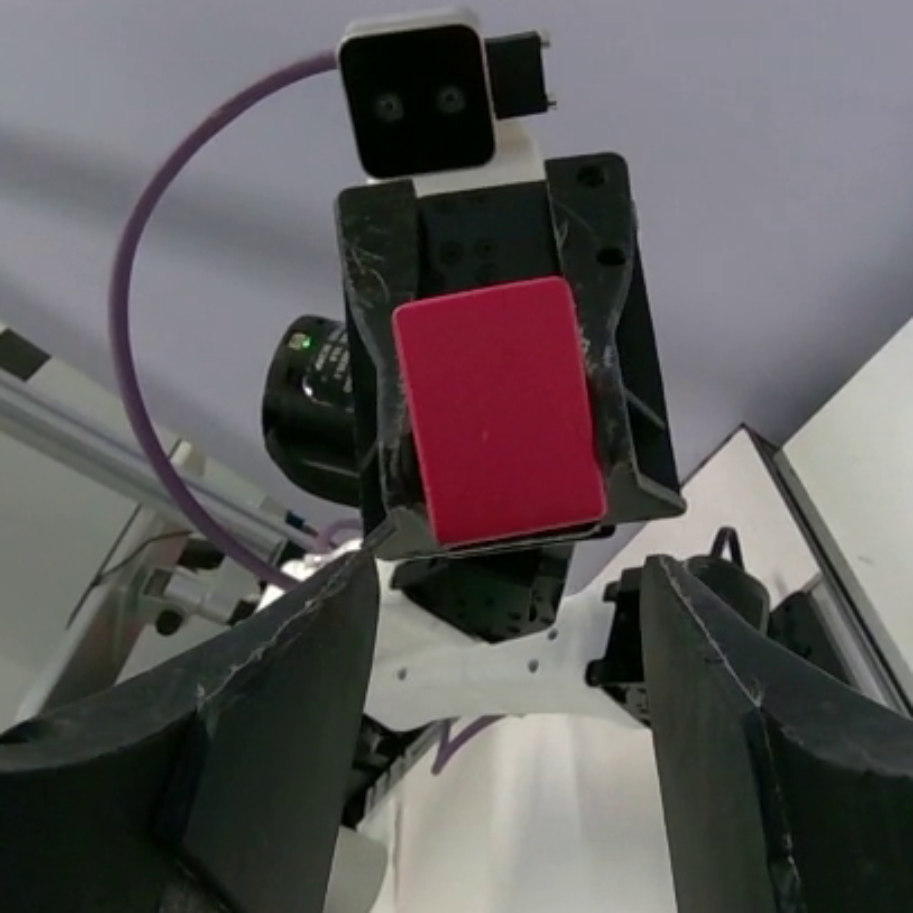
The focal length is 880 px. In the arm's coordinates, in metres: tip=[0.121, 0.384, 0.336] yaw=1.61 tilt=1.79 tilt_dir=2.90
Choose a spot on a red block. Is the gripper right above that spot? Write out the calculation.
Red block: at (492, 366)
Spot straight below the gripper: (505, 575)
Error right in the image ≈ 0.024 m
Error up in the image ≈ 0.015 m
Image right, in the arm's axes = (cos(yaw), sin(yaw)) = (cos(1.61), sin(1.61)) = (-0.039, 0.999)
Image up, in the arm's axes = (-sin(yaw), cos(yaw)) = (-0.999, -0.039)
Move = error right * image right + error up * image up = 0.024 * (-0.039, 0.999) + 0.015 * (-0.999, -0.039) = (-0.016, 0.023) m
Goal = tip + move = (0.121, 0.384) + (-0.016, 0.023) = (0.105, 0.407) m
Length of the move = sqrt((-0.016)^2 + 0.023^2) = 0.028 m
Lined up (within 0.02 m)? 0.028 >= 0.02, so no
